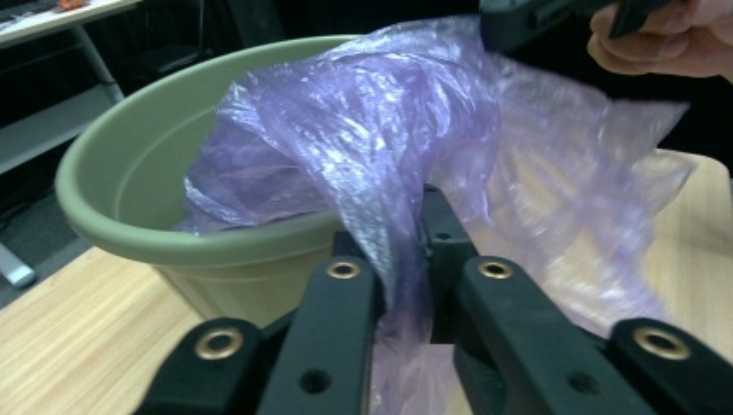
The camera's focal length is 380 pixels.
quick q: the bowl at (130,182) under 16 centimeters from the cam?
no
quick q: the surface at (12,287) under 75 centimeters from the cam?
no
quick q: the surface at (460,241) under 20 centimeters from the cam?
yes
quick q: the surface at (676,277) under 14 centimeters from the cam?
no
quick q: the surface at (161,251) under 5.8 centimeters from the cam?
no
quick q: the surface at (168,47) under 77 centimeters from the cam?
no
